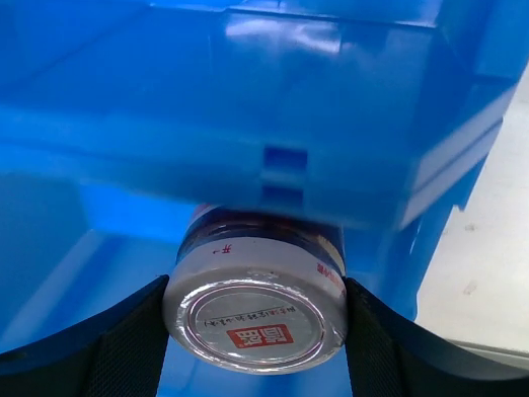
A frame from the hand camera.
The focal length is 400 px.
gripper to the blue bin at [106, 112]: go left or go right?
left
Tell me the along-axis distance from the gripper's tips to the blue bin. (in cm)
roughly 1.2 cm
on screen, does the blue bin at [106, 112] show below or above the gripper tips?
above
